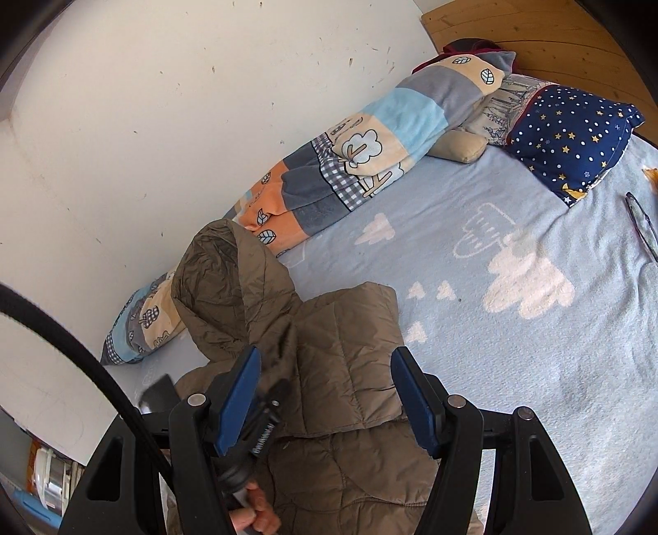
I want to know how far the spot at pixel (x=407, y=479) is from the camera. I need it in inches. 6.4in
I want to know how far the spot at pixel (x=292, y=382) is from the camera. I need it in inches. 12.0in
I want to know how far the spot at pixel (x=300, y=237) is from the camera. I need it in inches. 24.8in
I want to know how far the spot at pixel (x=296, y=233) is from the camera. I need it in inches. 24.4in
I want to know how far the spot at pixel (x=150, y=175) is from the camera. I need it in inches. 33.6in
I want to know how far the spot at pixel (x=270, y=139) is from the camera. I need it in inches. 34.4in
